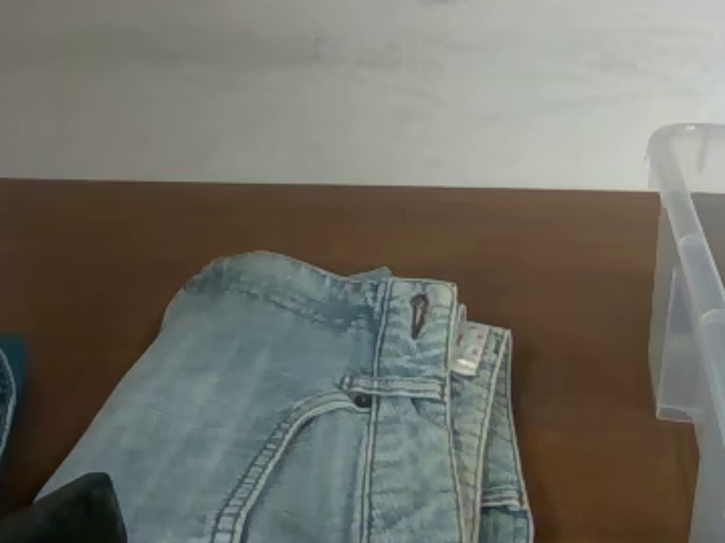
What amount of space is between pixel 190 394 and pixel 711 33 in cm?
49.5

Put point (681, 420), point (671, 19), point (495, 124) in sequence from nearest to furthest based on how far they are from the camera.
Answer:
point (681, 420) < point (671, 19) < point (495, 124)

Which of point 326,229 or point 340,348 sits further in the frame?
point 326,229

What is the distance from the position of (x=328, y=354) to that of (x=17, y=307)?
0.263 metres

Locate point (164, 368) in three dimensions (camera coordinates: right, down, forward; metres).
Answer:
(-0.096, 0.048, 0.337)

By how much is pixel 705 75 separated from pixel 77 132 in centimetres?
59.1

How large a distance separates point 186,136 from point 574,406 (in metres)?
0.465

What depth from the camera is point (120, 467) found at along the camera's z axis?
289 mm

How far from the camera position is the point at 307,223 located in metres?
0.583

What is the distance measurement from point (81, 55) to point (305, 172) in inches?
8.93

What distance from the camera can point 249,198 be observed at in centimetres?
63.5

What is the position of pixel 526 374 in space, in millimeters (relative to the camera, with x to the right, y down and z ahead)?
(97, 61, 381)

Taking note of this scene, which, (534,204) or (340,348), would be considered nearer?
(340,348)

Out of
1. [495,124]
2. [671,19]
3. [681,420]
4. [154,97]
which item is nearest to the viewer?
[681,420]

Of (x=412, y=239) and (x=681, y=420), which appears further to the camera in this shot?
(x=412, y=239)

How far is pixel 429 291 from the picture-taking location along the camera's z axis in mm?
367

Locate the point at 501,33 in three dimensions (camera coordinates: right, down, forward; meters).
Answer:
(0.120, -0.205, 0.553)

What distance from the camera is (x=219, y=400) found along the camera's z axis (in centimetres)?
32.3

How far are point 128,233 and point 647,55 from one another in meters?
0.469

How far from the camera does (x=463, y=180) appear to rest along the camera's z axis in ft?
2.055

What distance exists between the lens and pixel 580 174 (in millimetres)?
602

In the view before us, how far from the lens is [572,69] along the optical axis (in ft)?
1.825

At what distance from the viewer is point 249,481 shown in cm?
28.2
